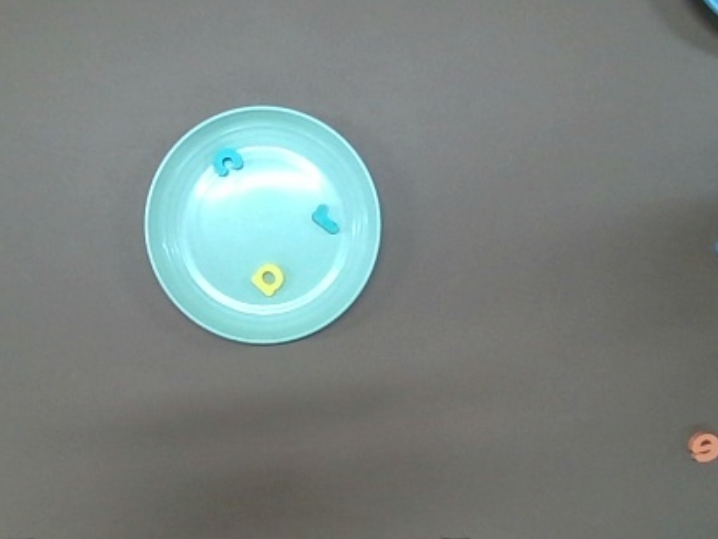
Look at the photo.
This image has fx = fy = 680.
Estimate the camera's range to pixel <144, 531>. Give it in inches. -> 23.0 inches.
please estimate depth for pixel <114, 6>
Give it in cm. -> 56.6 centimetres.
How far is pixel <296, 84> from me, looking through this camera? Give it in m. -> 0.587 metres.
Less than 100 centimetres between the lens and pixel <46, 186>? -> Yes.
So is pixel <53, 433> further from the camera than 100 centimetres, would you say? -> No.
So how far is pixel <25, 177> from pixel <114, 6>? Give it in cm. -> 16.6 centimetres.
